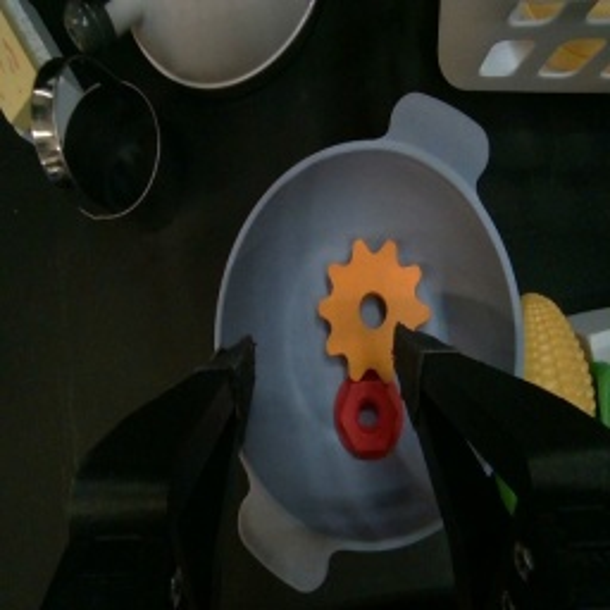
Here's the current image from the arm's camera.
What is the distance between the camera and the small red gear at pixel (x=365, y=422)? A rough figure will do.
Close to 174 millimetres.
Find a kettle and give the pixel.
I can't spot any kettle.
